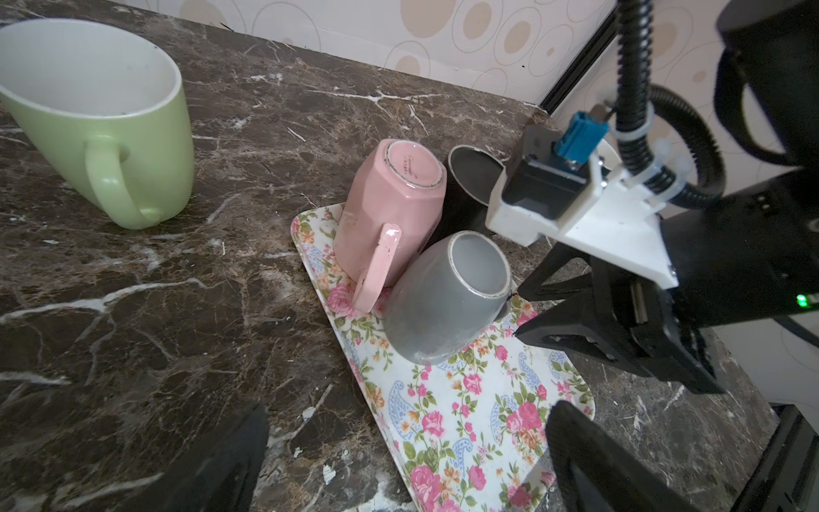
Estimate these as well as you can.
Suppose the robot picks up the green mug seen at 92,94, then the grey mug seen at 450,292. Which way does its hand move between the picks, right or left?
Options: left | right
right
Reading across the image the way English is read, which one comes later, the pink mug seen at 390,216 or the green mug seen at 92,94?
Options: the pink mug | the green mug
the pink mug
